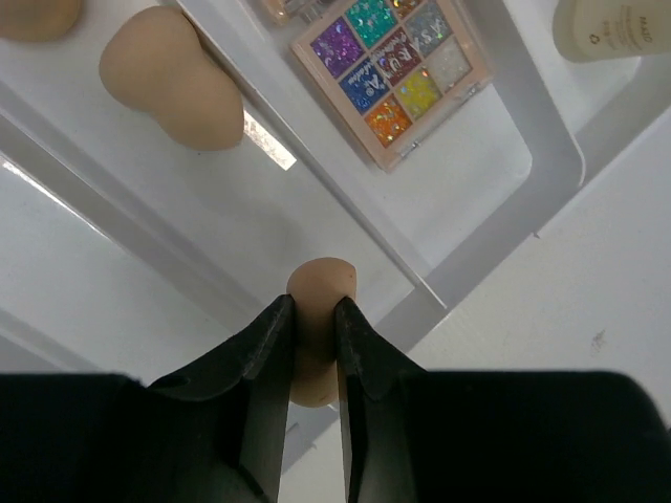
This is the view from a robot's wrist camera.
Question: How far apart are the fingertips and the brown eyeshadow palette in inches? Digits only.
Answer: 4

